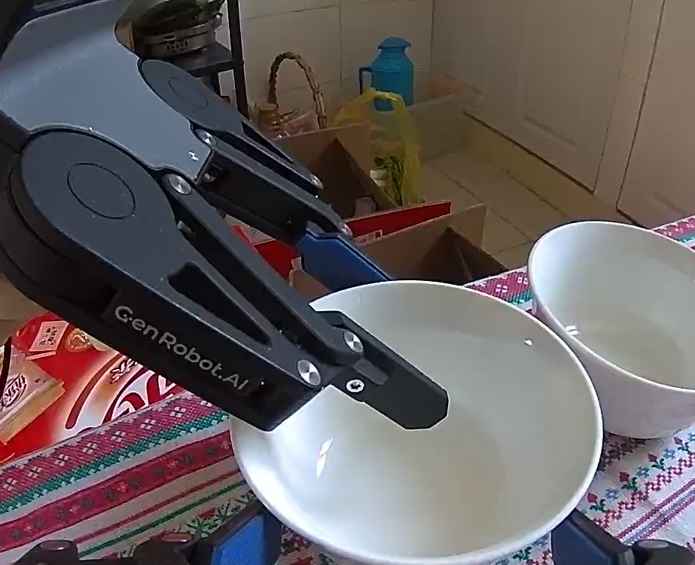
* **the spot at (64, 119) z-depth:** 121 mm.
* **the spot at (230, 151) vs the spot at (181, 195) nearer:** The spot at (181, 195).
* **further back: the spot at (169, 350) or the spot at (388, 500):** The spot at (388, 500).
* **camera depth of the spot at (559, 549):** 116 mm.
* **the spot at (230, 151) ↔ the spot at (559, 549) distance:** 156 mm.
* **measured depth of the spot at (181, 270):** 116 mm.
* **range the spot at (388, 500) to the spot at (181, 195):** 107 mm.
